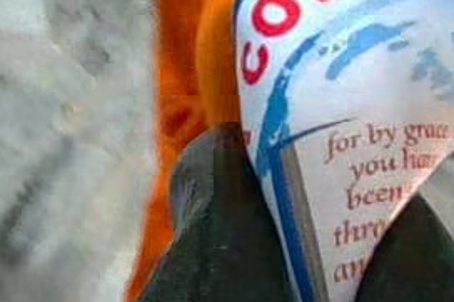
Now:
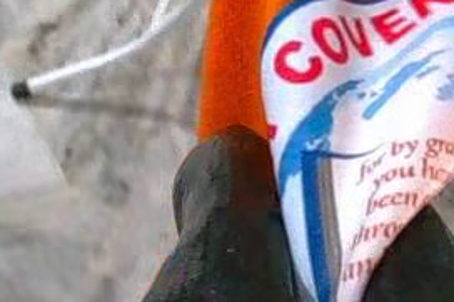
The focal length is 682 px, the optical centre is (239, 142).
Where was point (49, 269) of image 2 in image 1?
[14, 114]
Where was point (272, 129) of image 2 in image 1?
moved
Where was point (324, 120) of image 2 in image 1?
moved
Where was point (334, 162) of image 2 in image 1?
moved
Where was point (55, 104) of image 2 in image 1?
out of view
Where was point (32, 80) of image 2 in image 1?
out of view
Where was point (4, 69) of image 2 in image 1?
out of view
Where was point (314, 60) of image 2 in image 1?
moved
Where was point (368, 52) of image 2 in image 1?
moved
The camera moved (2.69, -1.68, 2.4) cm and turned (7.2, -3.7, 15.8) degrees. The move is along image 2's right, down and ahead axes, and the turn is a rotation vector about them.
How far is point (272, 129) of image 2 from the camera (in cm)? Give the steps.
Match in image 1: it moved, so can't triangulate
Depth ≈ 7.0 cm
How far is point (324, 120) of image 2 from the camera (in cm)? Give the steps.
Match in image 1: it moved, so can't triangulate
Depth ≈ 6.8 cm
